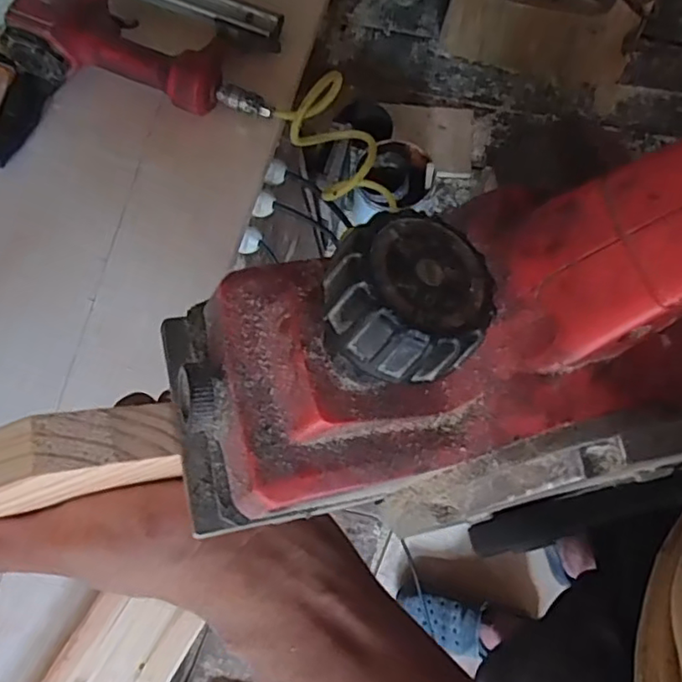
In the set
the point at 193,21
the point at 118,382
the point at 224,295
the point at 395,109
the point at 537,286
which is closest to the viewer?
the point at 537,286

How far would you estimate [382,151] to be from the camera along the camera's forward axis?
127.9cm

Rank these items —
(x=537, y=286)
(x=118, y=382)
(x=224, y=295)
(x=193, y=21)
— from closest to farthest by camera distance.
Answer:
(x=537, y=286)
(x=224, y=295)
(x=118, y=382)
(x=193, y=21)

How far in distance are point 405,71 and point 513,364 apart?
5.401 feet

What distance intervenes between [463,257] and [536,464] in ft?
0.20

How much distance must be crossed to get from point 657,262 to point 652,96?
175.2 cm

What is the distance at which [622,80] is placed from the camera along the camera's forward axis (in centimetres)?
158.8

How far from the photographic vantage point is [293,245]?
1073 millimetres

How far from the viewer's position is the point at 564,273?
154 mm

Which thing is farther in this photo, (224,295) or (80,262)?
(80,262)

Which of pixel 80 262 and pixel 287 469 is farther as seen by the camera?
pixel 80 262

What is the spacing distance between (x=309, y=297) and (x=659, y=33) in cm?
194.6

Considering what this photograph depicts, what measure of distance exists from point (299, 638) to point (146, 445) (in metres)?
0.09

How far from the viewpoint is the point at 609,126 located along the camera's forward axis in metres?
1.54

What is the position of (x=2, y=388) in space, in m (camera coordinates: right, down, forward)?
(-0.297, 0.041, 0.527)

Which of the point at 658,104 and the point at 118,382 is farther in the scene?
the point at 658,104

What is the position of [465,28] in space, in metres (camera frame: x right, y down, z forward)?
(0.331, -0.830, 1.528)

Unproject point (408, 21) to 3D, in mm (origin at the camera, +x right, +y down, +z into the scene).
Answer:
(197, -926, 1676)

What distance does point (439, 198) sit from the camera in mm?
1489

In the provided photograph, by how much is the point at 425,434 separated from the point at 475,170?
1.45 meters

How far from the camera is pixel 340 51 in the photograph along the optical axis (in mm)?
1622

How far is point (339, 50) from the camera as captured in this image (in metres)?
1.63

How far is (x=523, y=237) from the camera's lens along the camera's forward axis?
0.16 metres
